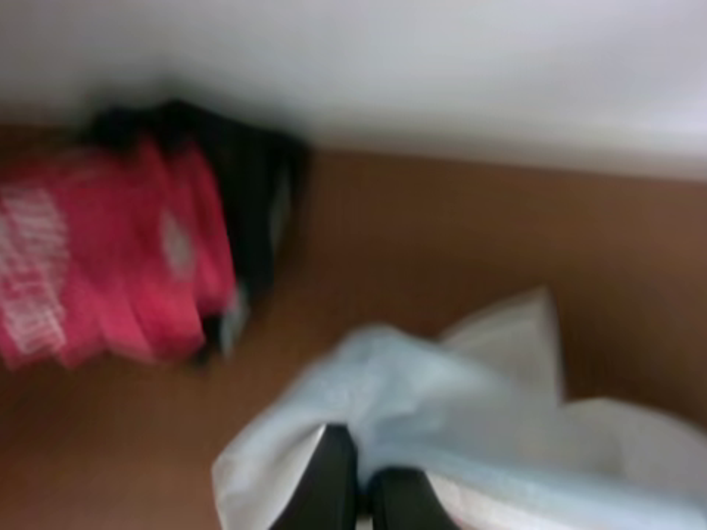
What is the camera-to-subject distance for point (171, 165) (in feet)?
1.605

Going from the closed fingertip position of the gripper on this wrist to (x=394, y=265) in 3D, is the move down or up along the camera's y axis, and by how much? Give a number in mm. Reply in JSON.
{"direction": "up", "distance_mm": 33}

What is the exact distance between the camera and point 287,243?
0.576m

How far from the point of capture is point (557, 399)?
1.622 ft

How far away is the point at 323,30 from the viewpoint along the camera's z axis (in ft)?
1.601

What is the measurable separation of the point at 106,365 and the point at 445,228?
41.3cm

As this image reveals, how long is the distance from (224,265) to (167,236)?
0.200 feet

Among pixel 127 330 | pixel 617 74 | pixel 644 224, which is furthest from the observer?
pixel 644 224

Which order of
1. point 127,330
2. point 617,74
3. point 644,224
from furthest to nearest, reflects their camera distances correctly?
point 644,224 → point 617,74 → point 127,330

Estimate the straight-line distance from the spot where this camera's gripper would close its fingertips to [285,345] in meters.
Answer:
0.446

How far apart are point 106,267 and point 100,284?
17mm

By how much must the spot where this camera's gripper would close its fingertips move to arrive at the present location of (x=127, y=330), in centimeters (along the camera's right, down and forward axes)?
(-21.5, 2.8, 36.0)

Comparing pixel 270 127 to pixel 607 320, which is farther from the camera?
pixel 270 127

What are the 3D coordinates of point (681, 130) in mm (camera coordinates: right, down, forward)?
(402, -166, 569)

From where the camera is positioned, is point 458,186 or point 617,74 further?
point 458,186

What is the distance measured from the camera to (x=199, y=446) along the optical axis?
0.495 m

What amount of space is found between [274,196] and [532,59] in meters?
0.315

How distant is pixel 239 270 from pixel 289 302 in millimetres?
74

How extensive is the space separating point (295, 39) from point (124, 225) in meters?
0.258

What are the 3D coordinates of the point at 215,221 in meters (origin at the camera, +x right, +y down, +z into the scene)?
(-0.139, -0.044, 0.491)

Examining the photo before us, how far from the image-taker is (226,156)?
512 mm

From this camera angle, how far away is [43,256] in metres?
0.459

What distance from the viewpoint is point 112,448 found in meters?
0.496

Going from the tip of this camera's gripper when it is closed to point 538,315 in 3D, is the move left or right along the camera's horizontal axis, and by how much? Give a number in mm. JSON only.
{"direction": "right", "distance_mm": 207}

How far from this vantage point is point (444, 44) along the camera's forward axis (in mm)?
489

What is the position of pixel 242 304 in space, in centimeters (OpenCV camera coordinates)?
(-12.0, 4.2, 52.2)
